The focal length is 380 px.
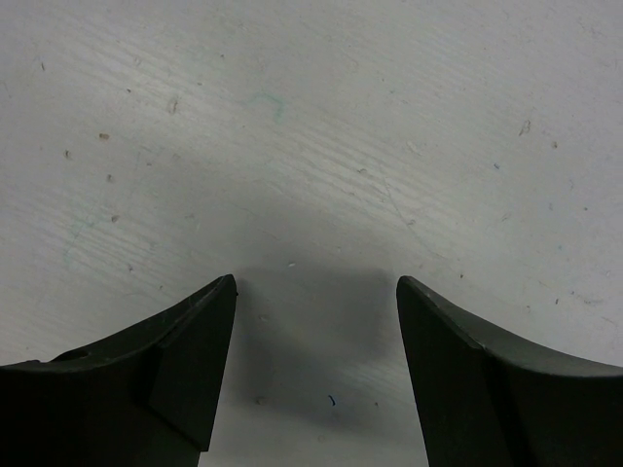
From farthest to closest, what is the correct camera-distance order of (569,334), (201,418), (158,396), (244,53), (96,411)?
1. (569,334)
2. (244,53)
3. (201,418)
4. (158,396)
5. (96,411)

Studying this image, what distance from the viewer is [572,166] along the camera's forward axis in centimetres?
16.4

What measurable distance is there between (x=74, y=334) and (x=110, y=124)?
8.5cm

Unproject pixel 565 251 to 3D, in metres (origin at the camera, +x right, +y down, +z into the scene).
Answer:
(0.108, 0.005, 0.167)

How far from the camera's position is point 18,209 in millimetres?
146

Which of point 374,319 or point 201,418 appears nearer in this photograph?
point 201,418

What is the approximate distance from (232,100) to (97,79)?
0.168ft

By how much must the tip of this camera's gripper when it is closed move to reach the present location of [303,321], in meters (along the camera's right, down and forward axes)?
(-0.005, 0.016, 0.010)

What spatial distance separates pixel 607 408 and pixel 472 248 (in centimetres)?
12.2

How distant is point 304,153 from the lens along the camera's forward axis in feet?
0.504

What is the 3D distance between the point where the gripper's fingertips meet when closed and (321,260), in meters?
0.013

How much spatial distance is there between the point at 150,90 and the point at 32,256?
0.079 metres

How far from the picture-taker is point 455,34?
0.154 metres

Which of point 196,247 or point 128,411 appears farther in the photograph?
point 196,247

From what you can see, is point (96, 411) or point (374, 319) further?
point (374, 319)

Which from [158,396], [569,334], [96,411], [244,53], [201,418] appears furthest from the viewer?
[569,334]

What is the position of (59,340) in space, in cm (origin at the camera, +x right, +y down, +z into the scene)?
(-10.4, 4.0, 15.2)

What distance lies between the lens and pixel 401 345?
164mm

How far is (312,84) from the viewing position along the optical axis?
0.497ft

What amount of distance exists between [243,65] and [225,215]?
0.059m

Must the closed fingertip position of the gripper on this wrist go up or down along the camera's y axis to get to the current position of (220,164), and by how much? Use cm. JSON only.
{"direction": "up", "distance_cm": 4.7}

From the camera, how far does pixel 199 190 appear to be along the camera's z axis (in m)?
0.151

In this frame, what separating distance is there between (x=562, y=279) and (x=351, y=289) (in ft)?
0.310

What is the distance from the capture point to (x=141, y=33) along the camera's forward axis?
14.4cm

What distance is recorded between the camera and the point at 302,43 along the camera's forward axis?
5.90 inches

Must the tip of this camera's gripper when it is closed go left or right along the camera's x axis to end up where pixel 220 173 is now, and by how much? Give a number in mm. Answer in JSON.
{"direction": "left", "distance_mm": 38}

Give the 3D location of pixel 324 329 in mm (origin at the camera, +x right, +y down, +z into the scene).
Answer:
(2, 38, 161)
